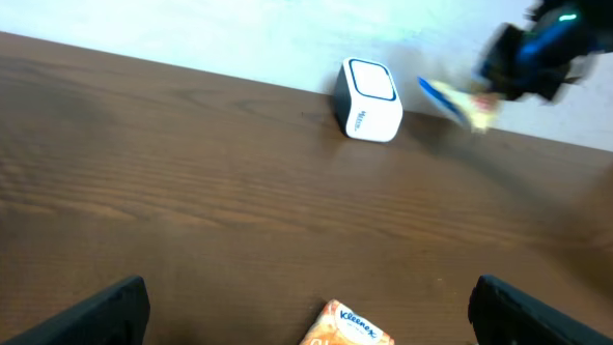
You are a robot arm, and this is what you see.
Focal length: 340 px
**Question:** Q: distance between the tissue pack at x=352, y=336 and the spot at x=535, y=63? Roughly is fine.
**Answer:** 0.34 meters

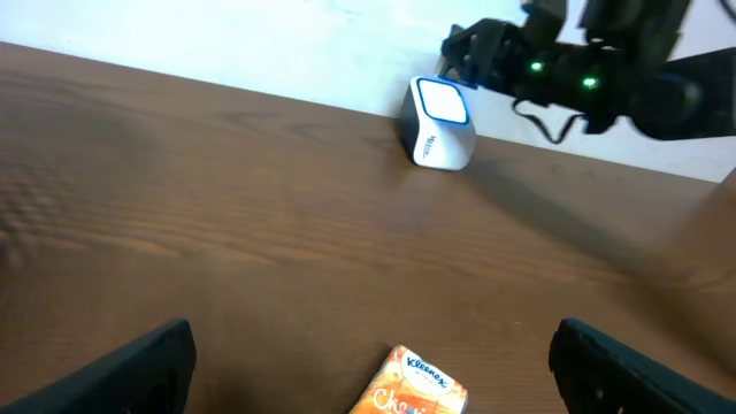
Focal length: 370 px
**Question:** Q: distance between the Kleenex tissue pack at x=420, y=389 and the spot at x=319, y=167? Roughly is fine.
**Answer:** 0.28 meters

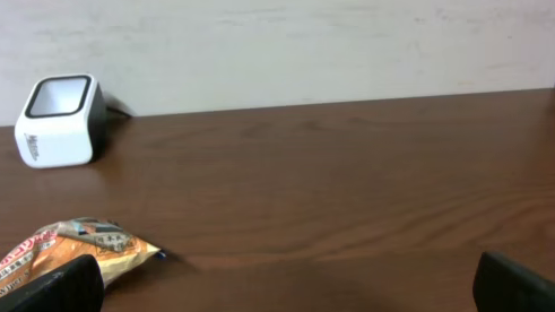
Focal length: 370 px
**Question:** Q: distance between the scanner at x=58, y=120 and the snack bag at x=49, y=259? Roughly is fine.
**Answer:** 0.26 meters

